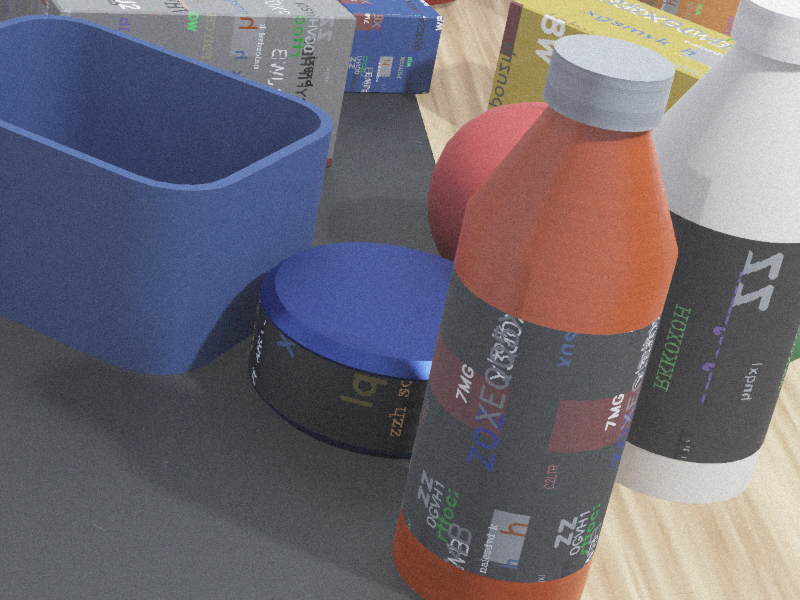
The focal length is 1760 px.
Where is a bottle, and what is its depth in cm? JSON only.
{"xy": [544, 339], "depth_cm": 43.1}
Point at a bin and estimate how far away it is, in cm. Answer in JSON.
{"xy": [131, 233], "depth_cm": 53.3}
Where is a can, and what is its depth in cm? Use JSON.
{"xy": [350, 343], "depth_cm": 52.2}
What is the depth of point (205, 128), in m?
0.627
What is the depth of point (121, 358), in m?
0.552
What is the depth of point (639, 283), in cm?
42.8
